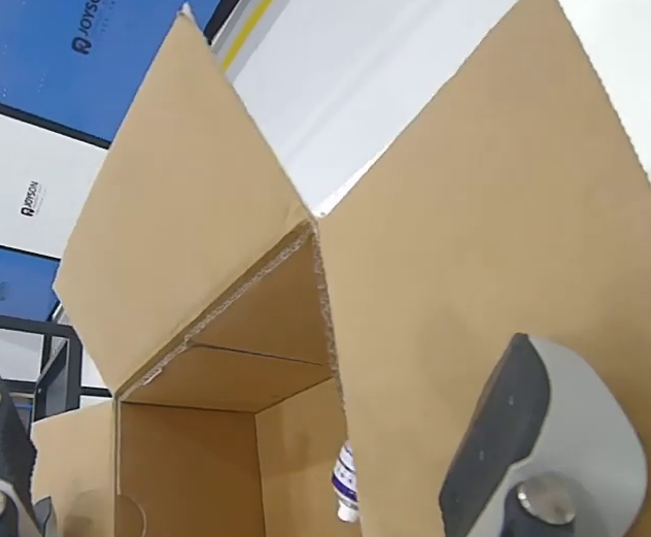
1. Check which of point [274, 500] and point [421, 456] is farther from the camera.
Point [274, 500].
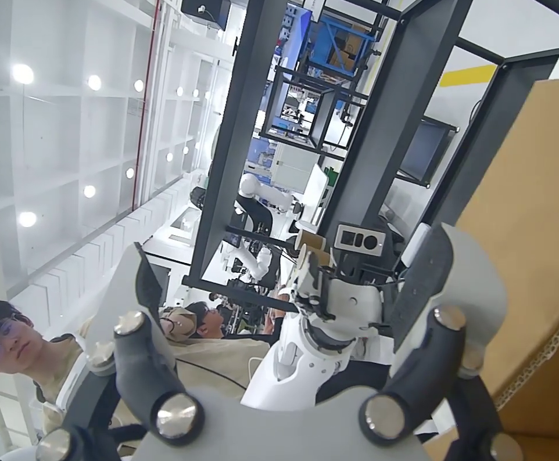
2. Check which of point [418, 355] and point [399, 136] is farther from the camera.
Point [399, 136].
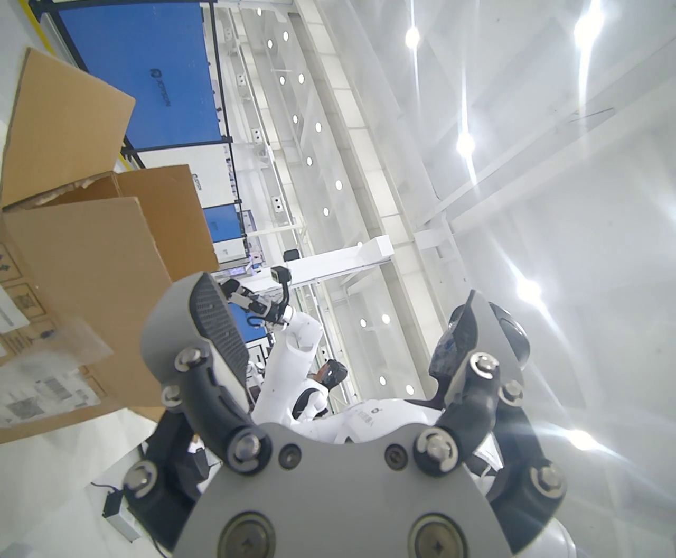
3. Check which of point [177, 278] and point [199, 44] is farther from the camera.
Point [199, 44].
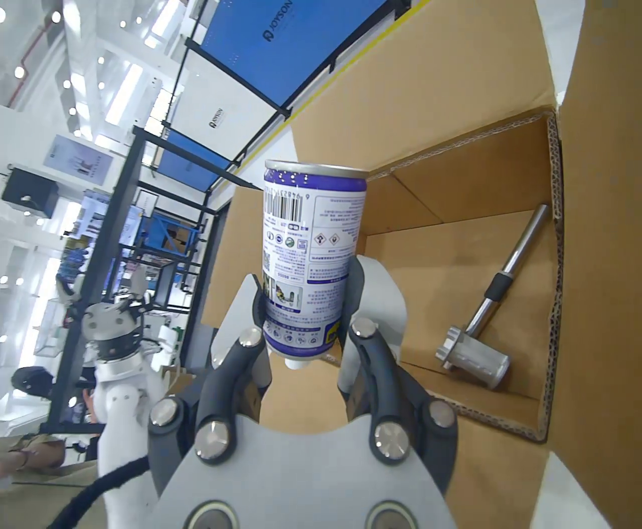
4. Check which of point [462, 238] and point [512, 221] is farther from the camera.
Point [462, 238].
